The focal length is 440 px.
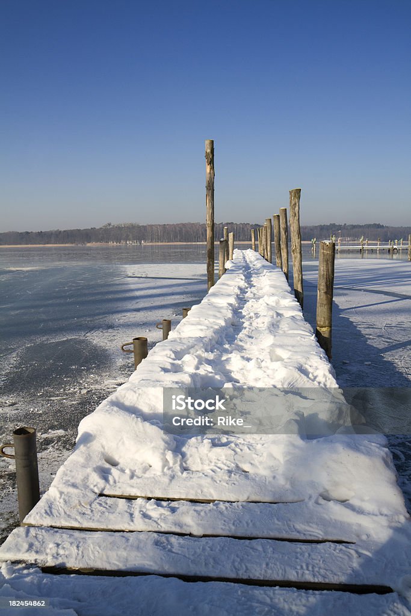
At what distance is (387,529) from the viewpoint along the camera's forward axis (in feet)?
6.98

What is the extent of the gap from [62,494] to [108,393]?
2.91 metres

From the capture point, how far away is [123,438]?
9.70 feet

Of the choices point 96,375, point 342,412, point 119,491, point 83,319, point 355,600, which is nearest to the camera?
point 355,600

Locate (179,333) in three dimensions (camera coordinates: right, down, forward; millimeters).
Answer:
(-343, 331, 5680)

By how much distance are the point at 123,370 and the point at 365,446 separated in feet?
13.7

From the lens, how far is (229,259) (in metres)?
27.2

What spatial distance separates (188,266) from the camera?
29.6 meters

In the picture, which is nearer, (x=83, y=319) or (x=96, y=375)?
(x=96, y=375)

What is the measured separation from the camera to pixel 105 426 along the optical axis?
302 cm

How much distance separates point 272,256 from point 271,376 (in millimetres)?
47757

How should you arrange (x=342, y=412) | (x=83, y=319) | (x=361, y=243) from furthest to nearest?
(x=361, y=243), (x=83, y=319), (x=342, y=412)

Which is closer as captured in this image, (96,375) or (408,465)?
(408,465)

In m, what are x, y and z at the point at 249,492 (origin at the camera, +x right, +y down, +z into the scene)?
(0.25, 1.03, 2.45)

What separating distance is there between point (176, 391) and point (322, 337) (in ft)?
11.5

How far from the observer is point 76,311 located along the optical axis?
37.3ft

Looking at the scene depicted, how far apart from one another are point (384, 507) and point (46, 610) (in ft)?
5.43

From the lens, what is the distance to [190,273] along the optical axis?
23750mm

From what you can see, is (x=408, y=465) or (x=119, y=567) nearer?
(x=119, y=567)

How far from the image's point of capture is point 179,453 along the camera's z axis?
292cm

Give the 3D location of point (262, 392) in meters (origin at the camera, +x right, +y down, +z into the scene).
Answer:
(0.51, 0.76, 3.93)

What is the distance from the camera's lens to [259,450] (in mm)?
2904

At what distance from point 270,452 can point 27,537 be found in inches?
57.9
